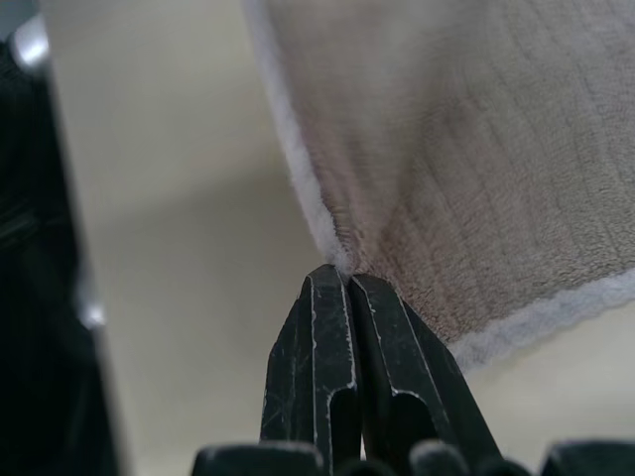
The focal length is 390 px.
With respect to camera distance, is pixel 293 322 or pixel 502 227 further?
pixel 502 227

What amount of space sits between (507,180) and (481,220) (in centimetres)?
1.6

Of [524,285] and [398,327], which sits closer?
[398,327]

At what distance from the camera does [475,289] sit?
0.335 ft

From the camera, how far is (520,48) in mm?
134

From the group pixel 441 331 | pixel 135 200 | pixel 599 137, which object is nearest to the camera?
pixel 441 331

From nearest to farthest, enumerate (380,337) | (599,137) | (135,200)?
(380,337) → (599,137) → (135,200)

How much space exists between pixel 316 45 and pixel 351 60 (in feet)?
0.045

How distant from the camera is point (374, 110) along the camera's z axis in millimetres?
121

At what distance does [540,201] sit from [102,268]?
0.156m

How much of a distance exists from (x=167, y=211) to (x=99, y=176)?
3.8 centimetres

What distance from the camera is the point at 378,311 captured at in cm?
7.1

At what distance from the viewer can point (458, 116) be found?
4.72 inches

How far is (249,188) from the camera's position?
0.464 ft

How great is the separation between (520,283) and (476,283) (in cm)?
1.1

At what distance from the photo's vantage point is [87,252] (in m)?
0.158

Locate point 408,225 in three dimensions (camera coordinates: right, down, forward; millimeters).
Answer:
(26, -3, 107)

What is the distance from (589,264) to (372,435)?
0.079m

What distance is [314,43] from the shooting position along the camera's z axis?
13.1cm

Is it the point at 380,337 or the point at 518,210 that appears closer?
the point at 380,337

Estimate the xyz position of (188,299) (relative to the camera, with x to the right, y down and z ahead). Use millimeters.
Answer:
(-45, 23, 143)

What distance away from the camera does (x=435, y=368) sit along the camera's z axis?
0.062 metres

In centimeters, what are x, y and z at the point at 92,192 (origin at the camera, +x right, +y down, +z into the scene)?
(-9.3, -1.9, 16.5)
